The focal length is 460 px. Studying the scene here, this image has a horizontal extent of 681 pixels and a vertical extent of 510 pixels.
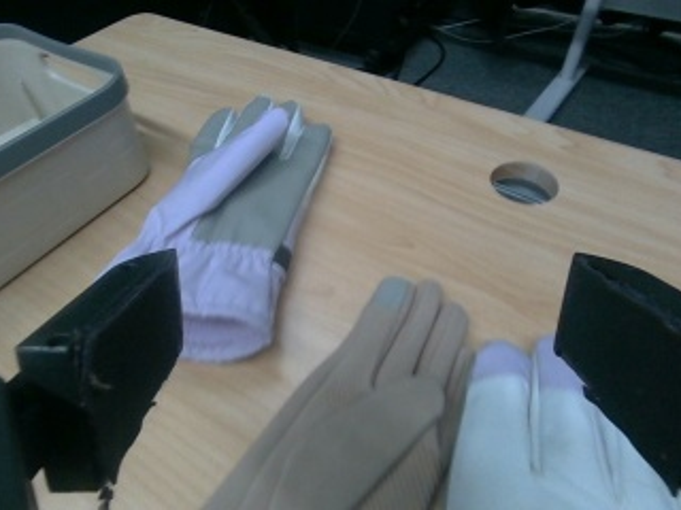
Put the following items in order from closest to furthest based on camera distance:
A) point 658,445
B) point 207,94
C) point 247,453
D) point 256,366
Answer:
point 658,445, point 247,453, point 256,366, point 207,94

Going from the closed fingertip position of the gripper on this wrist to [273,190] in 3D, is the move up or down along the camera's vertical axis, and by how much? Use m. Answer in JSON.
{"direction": "up", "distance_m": 0.052}

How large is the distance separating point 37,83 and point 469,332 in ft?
1.395

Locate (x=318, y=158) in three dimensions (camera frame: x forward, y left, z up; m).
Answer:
(0.359, 0.018, 0.075)

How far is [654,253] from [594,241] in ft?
0.118

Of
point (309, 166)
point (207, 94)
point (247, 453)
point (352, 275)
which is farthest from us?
point (207, 94)

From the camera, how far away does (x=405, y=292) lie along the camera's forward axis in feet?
0.902

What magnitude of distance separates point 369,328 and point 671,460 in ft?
0.648

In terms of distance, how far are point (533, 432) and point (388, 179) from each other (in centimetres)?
21.9

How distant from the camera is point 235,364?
0.871 feet

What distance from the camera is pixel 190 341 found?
0.872 ft

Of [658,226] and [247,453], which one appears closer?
[247,453]

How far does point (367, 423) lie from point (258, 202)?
163mm

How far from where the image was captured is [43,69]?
1.275 ft

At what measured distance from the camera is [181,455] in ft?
0.763

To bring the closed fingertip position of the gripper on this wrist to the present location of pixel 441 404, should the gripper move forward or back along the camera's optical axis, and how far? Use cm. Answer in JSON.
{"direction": "forward", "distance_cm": 11.2}

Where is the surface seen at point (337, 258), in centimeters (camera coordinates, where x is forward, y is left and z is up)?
(31.5, 0.2, -0.2)

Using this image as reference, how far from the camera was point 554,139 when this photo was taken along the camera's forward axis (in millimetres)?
393

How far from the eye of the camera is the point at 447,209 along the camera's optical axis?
0.342 m

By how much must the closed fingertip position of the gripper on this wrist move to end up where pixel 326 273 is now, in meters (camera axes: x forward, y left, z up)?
(0.195, 0.014, -0.006)

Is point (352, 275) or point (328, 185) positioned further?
point (328, 185)

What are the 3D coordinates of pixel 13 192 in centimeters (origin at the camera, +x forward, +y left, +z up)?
(27.9, 20.4, 3.9)

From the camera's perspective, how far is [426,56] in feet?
5.607

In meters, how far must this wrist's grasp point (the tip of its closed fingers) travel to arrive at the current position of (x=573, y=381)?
0.157

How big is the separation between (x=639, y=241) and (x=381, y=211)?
17.4 cm

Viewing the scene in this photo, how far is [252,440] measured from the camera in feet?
0.779

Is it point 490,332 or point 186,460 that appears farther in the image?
point 490,332
